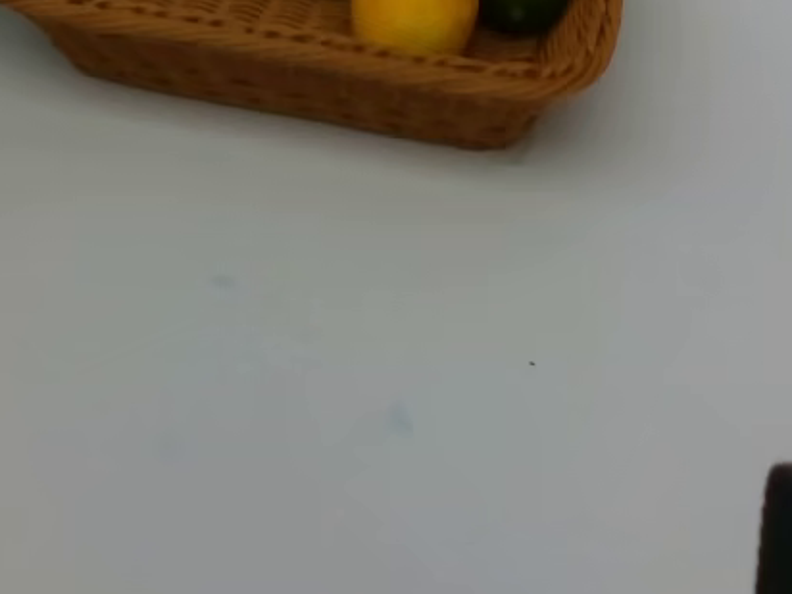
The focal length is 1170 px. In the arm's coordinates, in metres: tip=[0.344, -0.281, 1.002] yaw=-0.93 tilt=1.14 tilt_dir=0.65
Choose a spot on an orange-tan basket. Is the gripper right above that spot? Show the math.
Orange-tan basket: at (283, 77)
Spot straight below the gripper: below the picture
Offset right in the picture ≈ -0.009 m
Offset up in the picture ≈ 0.367 m
Picture right, in the arm's axes = (cos(yaw), sin(yaw)) = (cos(-0.93), sin(-0.93)) = (0.598, -0.802)
Picture up, in the arm's axes = (-sin(yaw), cos(yaw)) = (0.802, 0.598)
Move = offset right × picture right + offset up × picture up = -0.009 × (0.598, -0.802) + 0.367 × (0.802, 0.598) = (0.289, 0.227) m
Target = tip + move = (0.344, -0.281) + (0.289, 0.227) = (0.633, -0.054) m
Distance to move = √(0.289² + 0.227²) = 0.367 m
Lined up (within 0.02 m)? 0.367 ≥ 0.02, so no
